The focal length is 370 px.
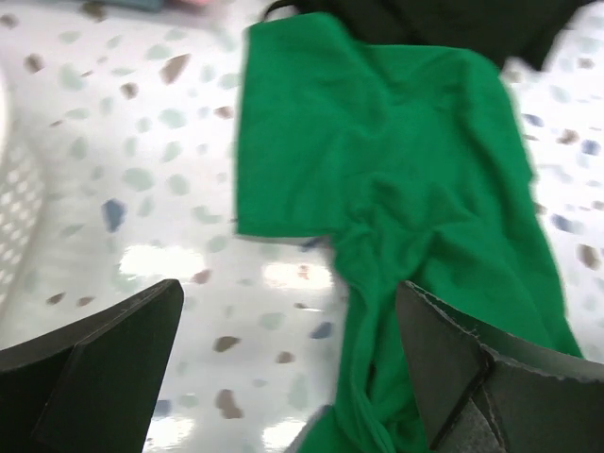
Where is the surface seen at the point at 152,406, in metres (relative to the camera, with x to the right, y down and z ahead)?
(-0.051, 0.058, 0.120)

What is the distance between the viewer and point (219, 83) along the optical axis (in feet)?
0.89

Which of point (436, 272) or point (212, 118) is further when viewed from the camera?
point (212, 118)

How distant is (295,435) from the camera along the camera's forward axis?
0.729 ft

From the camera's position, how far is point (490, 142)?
0.896ft

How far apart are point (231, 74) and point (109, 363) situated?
237 millimetres

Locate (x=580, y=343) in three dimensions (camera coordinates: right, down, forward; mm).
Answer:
(201, 84, 268)

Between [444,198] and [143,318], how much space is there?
21.4cm

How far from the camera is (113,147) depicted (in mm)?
247

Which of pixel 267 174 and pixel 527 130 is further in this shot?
pixel 527 130

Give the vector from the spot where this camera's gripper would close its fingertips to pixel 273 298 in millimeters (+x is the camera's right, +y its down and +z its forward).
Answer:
(-15, 21, 92)

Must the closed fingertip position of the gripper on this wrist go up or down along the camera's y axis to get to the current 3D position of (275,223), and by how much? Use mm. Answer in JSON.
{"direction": "up", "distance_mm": 29}

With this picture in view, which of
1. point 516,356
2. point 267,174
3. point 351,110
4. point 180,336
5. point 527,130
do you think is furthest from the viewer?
point 527,130

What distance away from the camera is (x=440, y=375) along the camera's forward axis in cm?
10.2

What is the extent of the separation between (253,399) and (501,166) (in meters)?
0.24

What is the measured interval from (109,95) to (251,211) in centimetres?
13.0

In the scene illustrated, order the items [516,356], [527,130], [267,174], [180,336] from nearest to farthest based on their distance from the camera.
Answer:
[516,356]
[180,336]
[267,174]
[527,130]

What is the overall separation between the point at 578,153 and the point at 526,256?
12.6 cm

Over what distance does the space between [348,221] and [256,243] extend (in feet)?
0.22

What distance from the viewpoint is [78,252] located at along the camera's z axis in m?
0.23

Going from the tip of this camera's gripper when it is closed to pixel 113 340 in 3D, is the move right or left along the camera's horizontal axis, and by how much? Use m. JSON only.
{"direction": "left", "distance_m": 0.042}

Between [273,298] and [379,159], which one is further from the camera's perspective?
[379,159]

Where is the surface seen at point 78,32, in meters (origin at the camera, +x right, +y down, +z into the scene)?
(-0.166, -0.143, 0.263)

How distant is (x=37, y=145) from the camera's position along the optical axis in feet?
0.79

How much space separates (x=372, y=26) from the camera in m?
0.27

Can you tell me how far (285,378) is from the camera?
0.23m

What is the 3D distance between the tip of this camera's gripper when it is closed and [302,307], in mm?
98
